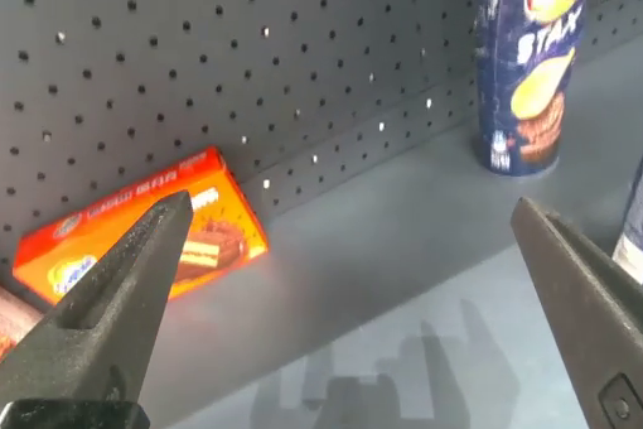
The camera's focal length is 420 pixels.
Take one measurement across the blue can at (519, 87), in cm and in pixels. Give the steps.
Physical span ≈ 6.2 cm
Opposite edges: (478, 87), (565, 87)
Apparent span = 565 − 478 = 87 px
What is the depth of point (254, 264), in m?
0.378
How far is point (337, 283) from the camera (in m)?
0.343
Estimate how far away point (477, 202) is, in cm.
36.0
